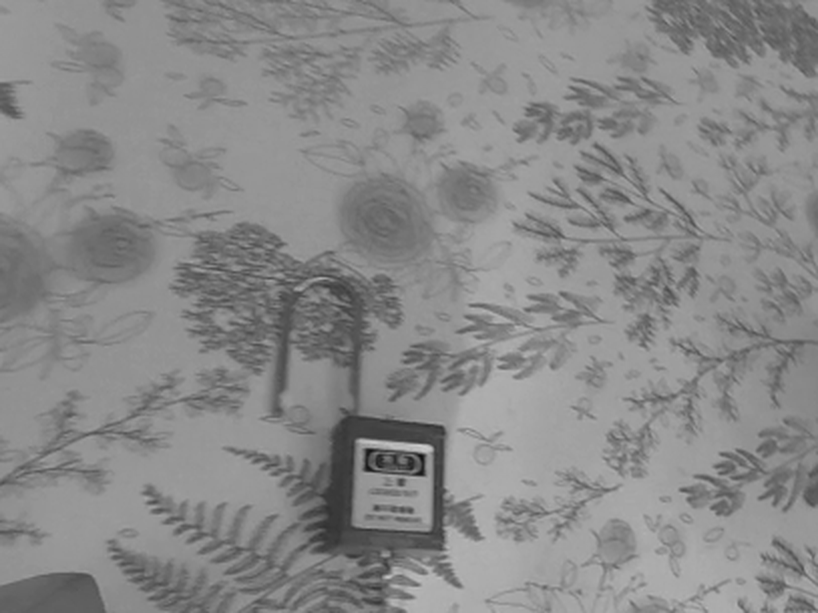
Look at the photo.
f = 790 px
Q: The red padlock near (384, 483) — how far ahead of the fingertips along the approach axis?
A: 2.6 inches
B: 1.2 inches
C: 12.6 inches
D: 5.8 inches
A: D
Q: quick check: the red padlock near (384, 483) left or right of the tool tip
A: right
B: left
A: B
